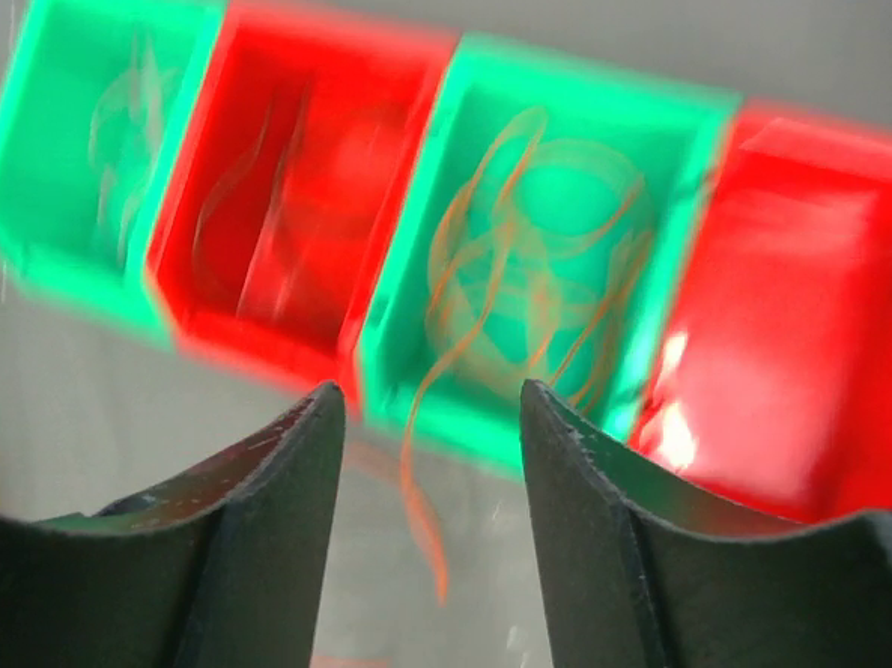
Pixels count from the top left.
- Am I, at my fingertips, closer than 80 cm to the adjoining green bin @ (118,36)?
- yep
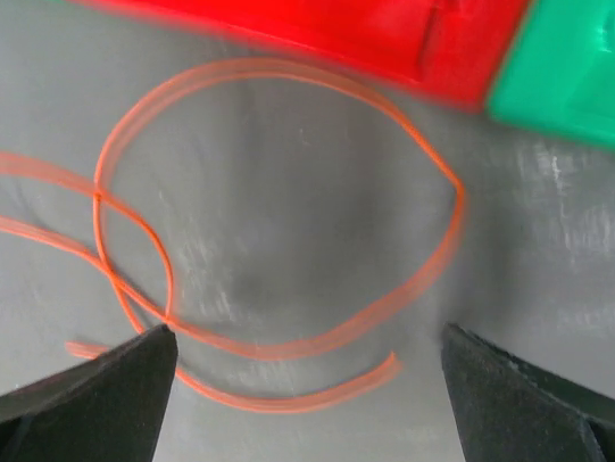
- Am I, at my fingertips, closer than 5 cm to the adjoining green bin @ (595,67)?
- nope
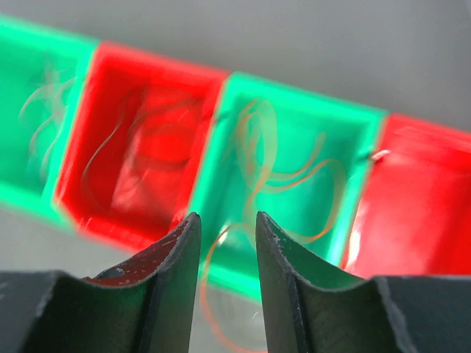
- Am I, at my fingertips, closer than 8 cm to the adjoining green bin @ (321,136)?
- nope
